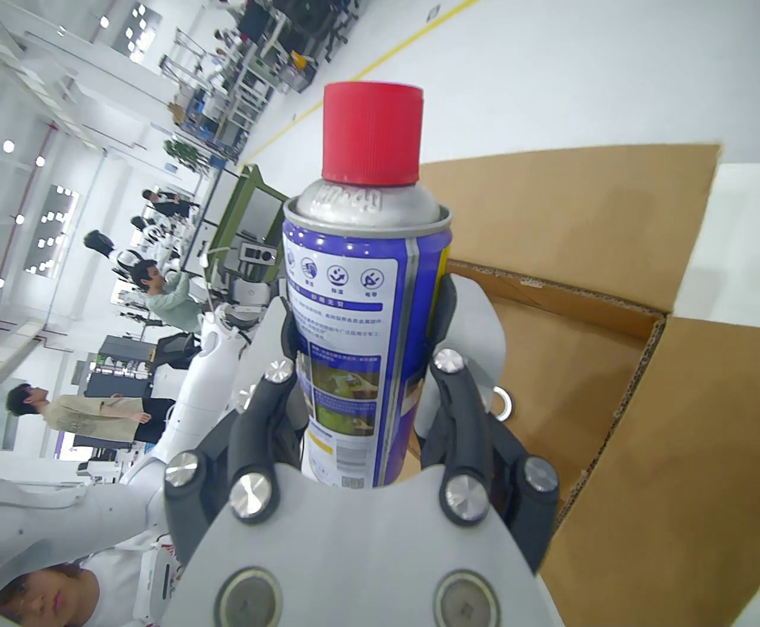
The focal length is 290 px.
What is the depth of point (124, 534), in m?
0.397
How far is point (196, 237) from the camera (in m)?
1.751
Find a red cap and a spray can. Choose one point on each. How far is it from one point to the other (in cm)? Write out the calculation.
Red cap: at (373, 123), depth: about 8.2 cm
Spray can: at (368, 238), depth: about 8.6 cm
Gap across the image: about 3.4 cm
Depth gap = 8.6 - 8.2 = 0.4 cm
Total distance = sqrt(gap across the image^2 + depth gap^2) = sqrt(3.4^2 + 0.4^2) = 3.4 cm
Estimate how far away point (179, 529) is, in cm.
5.5
